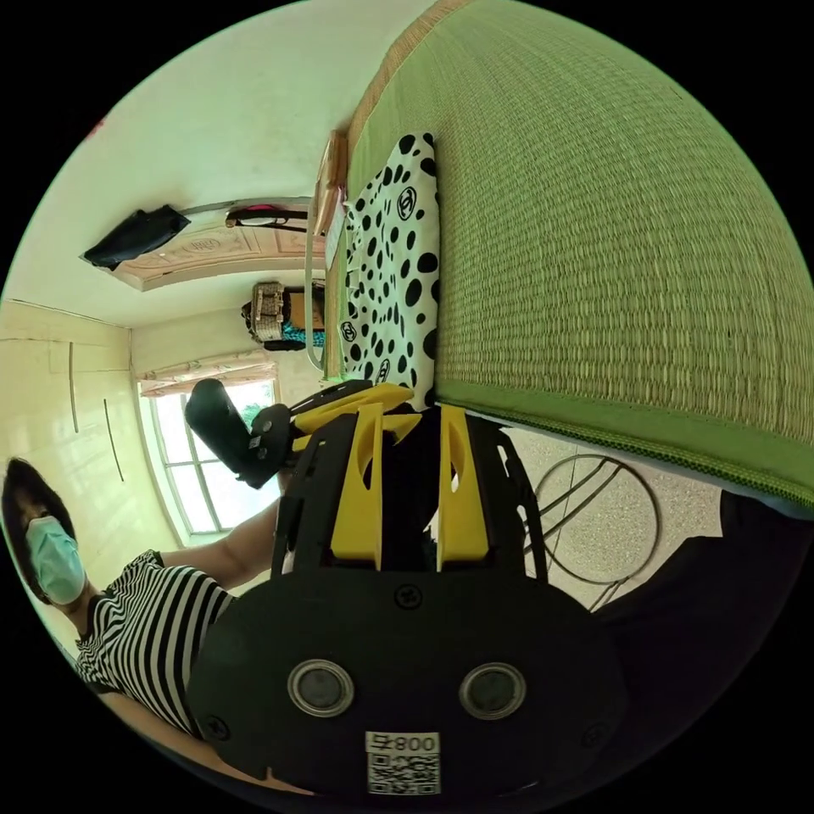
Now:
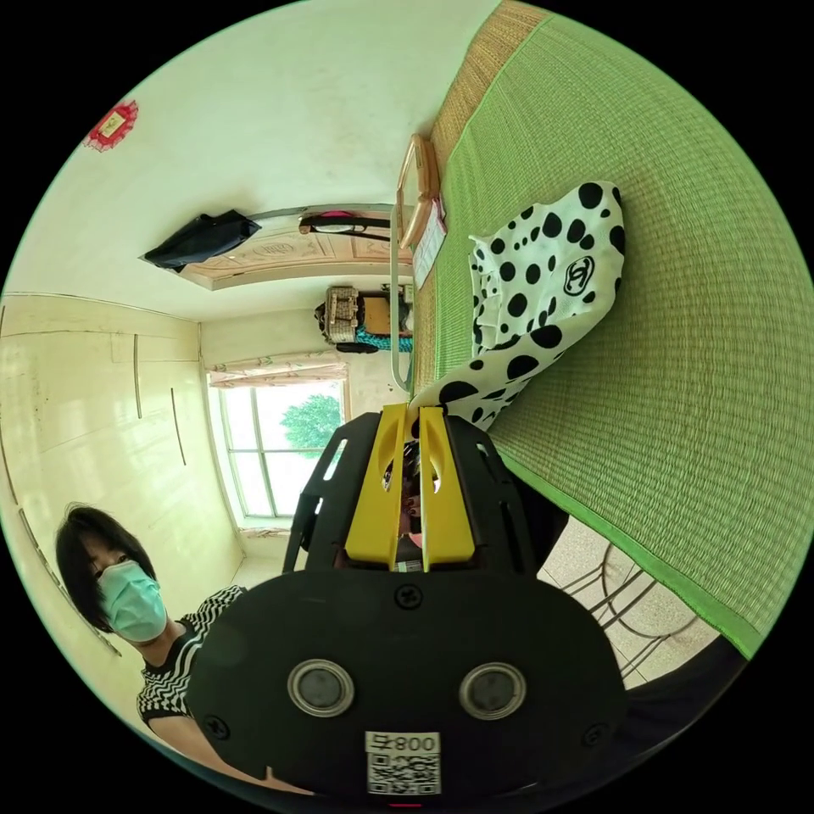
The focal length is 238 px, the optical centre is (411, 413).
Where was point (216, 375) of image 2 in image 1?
[147, 383]
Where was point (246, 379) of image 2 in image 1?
[176, 386]
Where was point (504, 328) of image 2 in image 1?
[363, 267]
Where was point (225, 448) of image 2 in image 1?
[161, 461]
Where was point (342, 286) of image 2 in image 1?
[269, 282]
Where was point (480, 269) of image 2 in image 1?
[352, 228]
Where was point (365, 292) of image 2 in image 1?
[290, 287]
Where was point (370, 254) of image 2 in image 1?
[294, 248]
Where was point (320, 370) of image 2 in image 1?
[248, 370]
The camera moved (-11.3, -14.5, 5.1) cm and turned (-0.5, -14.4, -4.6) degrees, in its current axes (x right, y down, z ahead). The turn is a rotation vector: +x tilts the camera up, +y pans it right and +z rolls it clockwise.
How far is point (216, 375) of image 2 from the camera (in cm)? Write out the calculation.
Same point in image 1: (147, 383)
Lens distortion: too large to triangulate
Estimated depth ≈ 285.2 cm
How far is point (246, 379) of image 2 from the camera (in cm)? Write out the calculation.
Same point in image 1: (176, 386)
Lens distortion: too large to triangulate
Estimated depth ≈ 305.4 cm
